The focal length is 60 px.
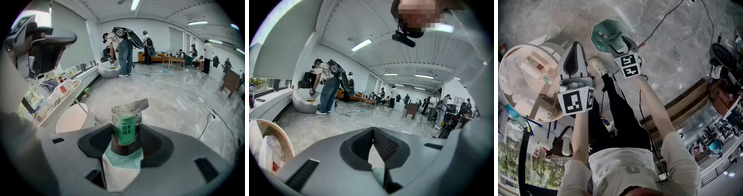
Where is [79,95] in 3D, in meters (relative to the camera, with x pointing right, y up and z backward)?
(-0.894, 0.008, -0.967)

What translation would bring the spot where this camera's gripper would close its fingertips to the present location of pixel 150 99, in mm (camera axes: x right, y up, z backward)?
(353, 7, -628)

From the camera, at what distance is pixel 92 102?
88.1 cm

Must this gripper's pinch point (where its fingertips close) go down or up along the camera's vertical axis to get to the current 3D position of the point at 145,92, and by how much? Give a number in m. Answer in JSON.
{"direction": "up", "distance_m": 0.107}

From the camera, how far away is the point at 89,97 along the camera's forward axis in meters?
1.037

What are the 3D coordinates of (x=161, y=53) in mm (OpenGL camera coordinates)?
(2033, 2321, -2393)

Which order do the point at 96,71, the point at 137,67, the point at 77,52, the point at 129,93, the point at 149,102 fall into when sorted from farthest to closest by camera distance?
the point at 137,67
the point at 96,71
the point at 77,52
the point at 129,93
the point at 149,102

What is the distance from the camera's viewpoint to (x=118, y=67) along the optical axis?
1.646 metres

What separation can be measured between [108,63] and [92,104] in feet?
5.482

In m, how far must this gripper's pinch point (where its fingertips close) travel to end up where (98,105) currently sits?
0.793

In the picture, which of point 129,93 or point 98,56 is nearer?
point 129,93

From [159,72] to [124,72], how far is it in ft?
3.364

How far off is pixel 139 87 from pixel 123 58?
31.93 inches

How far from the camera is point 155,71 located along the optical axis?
1.554 metres

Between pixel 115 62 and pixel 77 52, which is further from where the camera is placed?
pixel 115 62

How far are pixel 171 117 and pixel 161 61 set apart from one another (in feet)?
11.186

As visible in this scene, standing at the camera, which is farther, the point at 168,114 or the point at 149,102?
the point at 149,102

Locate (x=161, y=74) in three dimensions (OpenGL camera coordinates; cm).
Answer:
(99.1, 57.6, -134.5)

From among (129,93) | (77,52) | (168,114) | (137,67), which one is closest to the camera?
(168,114)

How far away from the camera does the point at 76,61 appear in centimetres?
105.8

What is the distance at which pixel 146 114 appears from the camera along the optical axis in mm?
580

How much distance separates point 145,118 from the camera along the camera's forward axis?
543 mm

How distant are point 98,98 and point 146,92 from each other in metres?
0.805

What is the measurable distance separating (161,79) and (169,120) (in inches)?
40.49

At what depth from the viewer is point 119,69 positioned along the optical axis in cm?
159.0

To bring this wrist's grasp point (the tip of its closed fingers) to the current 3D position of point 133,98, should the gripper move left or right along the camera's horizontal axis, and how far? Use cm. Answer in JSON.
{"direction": "right", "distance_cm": 13.3}

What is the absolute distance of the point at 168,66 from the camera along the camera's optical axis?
82.22 inches
